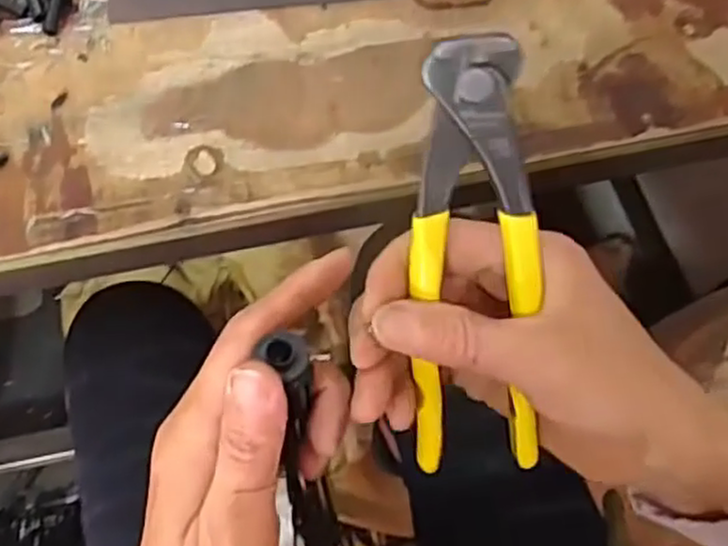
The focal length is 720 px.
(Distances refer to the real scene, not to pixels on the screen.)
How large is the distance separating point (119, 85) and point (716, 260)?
0.911m

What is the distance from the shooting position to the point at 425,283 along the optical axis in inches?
10.19

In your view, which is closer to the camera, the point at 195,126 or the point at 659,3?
the point at 195,126

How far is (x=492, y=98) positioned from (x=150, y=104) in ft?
1.004

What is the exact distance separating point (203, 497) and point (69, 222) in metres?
0.254

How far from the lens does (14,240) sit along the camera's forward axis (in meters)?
0.420

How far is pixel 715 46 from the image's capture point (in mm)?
503

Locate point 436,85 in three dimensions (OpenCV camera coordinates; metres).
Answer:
(0.022, -0.059, 0.225)

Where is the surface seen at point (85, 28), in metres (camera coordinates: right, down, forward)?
(-0.198, -0.173, 0.483)

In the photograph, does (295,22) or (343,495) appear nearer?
(295,22)

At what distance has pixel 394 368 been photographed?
264mm

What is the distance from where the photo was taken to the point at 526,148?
1.546 feet

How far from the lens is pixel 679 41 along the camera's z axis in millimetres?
504

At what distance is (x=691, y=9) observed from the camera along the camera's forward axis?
0.515 m

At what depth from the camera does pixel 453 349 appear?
249 mm

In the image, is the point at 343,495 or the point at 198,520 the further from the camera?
the point at 343,495

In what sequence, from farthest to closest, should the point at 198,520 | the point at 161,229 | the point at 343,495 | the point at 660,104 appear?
the point at 343,495
the point at 660,104
the point at 161,229
the point at 198,520

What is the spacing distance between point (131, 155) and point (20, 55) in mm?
116

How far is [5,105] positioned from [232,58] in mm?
156

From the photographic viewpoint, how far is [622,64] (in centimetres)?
49.6

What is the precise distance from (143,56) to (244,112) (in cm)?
8.5

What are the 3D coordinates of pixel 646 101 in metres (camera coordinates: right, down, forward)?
(0.184, -0.114, 0.484)

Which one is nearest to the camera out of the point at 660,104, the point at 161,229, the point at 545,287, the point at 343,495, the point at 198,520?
the point at 198,520
